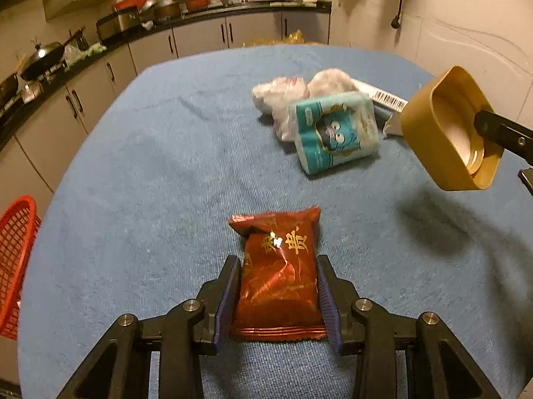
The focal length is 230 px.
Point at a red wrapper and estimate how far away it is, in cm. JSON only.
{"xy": [277, 305], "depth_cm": 9.0}
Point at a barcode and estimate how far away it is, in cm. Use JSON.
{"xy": [382, 97], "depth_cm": 18.8}
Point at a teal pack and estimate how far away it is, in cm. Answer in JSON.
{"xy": [335, 129], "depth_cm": 16.1}
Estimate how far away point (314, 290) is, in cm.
9.5
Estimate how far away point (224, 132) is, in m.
0.209
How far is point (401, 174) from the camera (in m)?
0.172
